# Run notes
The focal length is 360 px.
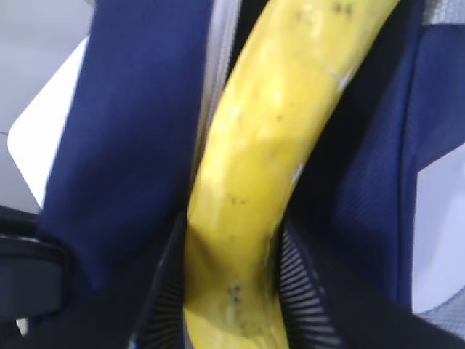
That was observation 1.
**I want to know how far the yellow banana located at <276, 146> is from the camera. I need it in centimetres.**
About 9.7 cm

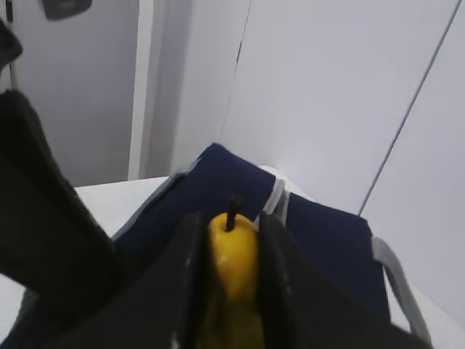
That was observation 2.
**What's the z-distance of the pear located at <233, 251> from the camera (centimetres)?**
About 10.2 cm

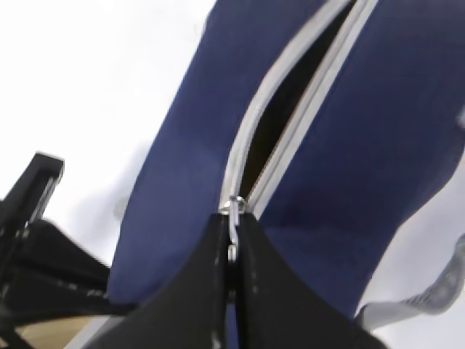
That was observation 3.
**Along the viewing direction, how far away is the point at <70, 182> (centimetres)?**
About 42.7 cm

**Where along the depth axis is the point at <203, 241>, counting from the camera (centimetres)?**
About 9.6 cm

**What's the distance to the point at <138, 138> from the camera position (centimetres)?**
About 40.8 cm

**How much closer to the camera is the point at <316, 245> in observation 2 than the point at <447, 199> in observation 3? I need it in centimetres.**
14.5 cm

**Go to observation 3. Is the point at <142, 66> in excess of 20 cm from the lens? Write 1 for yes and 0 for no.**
1

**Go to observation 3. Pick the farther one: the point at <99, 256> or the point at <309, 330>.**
The point at <99, 256>

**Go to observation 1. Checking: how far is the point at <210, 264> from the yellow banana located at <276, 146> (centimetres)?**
About 3.8 cm

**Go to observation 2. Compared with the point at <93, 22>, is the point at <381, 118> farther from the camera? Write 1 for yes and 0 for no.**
0

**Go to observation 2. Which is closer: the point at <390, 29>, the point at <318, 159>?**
The point at <390, 29>

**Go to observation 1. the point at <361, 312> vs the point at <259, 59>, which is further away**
The point at <259, 59>

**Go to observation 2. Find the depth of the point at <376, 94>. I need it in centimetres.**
About 50.7 cm

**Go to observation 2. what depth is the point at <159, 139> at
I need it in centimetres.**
About 114.6 cm

